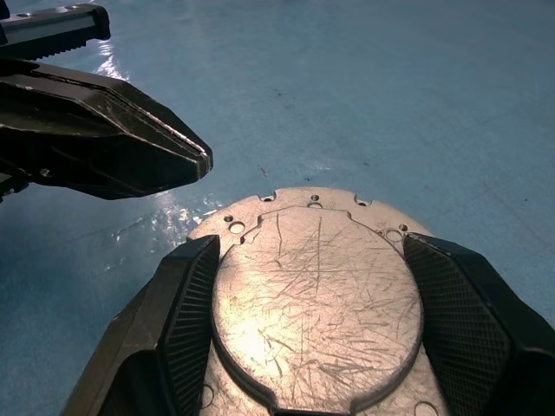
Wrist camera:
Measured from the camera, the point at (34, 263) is 15.1cm away.
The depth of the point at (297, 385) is 7.3cm.
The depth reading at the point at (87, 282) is 14.4cm.
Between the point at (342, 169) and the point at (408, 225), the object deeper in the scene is the point at (342, 169).
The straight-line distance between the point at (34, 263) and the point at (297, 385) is 13.6cm.
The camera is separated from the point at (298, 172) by 19.2cm.
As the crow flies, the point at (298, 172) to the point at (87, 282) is 11.5cm.
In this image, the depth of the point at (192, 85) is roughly 25.4cm.
